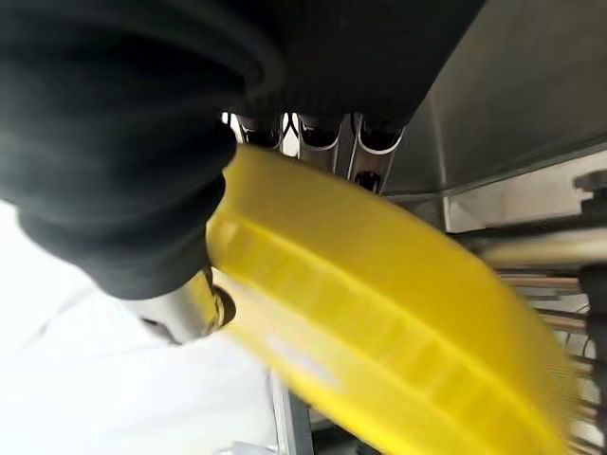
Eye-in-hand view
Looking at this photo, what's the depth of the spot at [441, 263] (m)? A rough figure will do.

0.08 m

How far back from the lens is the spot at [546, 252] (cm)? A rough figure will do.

11 cm

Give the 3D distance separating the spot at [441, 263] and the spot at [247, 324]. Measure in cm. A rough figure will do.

9 cm

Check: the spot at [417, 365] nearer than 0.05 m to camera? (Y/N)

N

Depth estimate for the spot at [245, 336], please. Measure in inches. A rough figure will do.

6 in

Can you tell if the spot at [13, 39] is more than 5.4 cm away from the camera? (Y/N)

N

